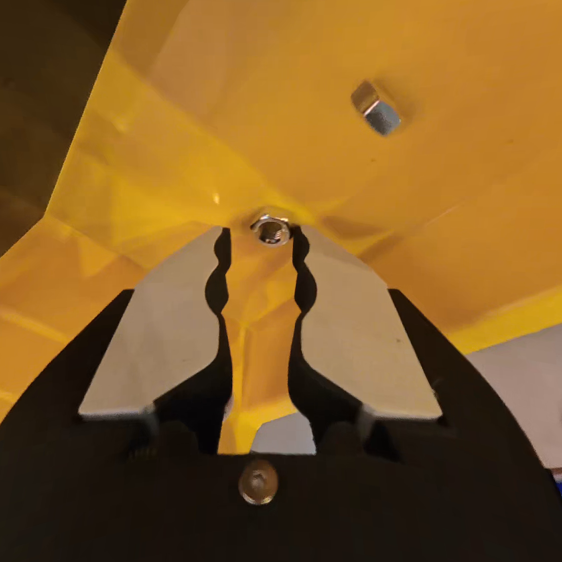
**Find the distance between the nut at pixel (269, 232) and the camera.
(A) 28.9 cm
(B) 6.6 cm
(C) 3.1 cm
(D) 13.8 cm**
D

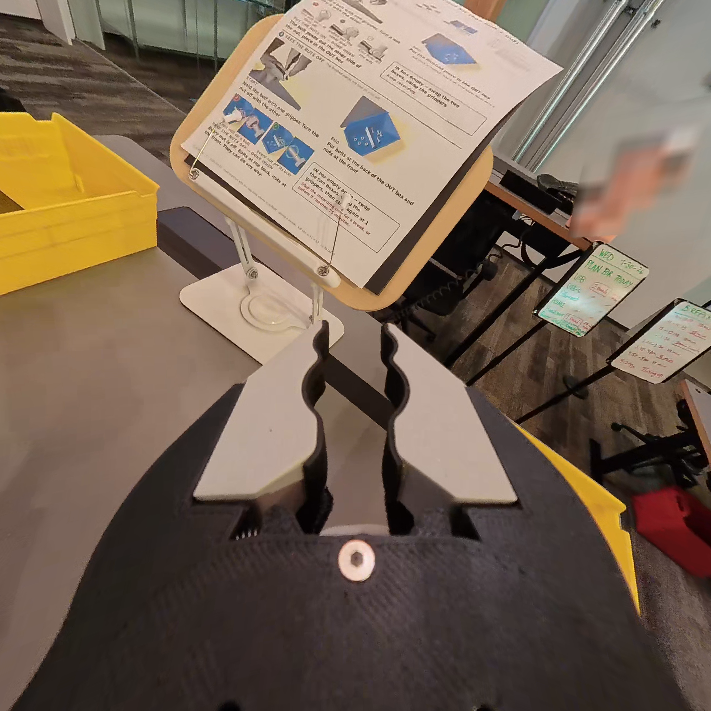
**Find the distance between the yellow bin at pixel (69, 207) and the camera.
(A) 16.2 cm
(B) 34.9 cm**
B

